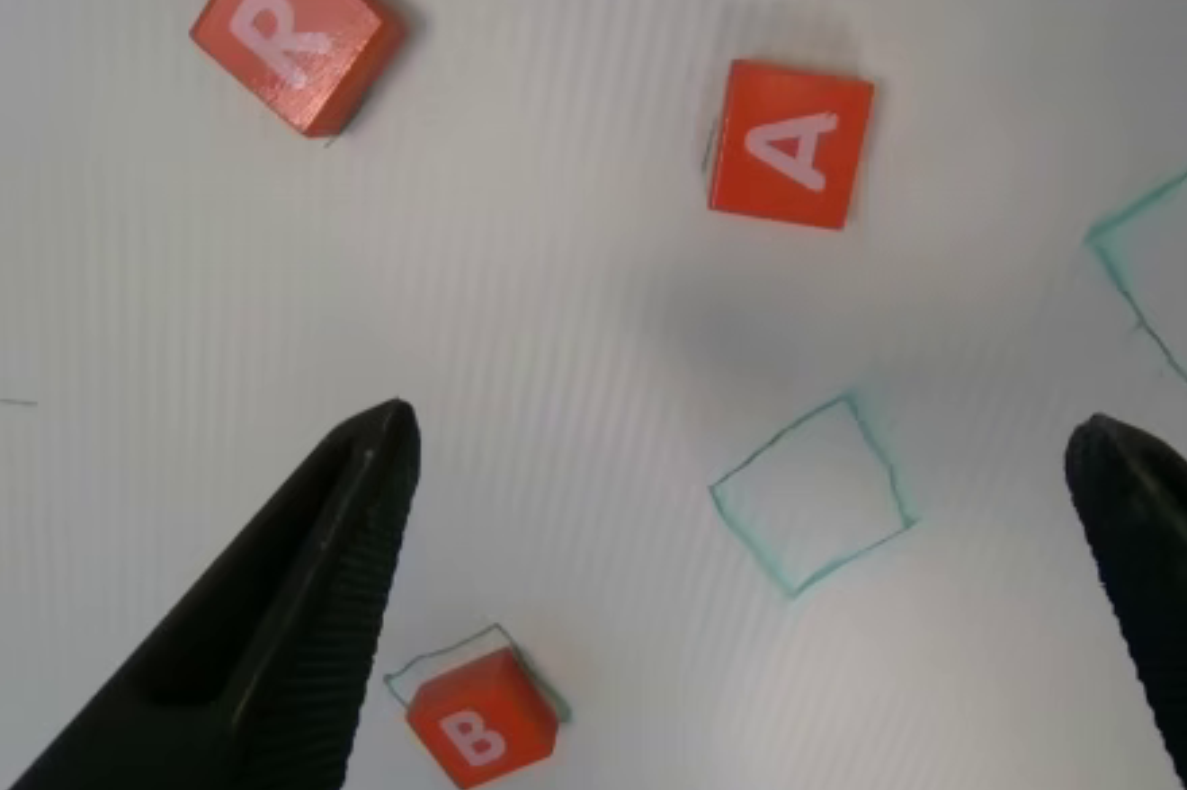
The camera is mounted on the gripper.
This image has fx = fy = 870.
Side to side, the width of the empty green rectangle is about 1.7 in.
A straight line from the empty green rectangle @ (816, 494) to the table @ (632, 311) would be 2.6 in long.
Of the block and the empty green rectangle, the camera is closer to the block.
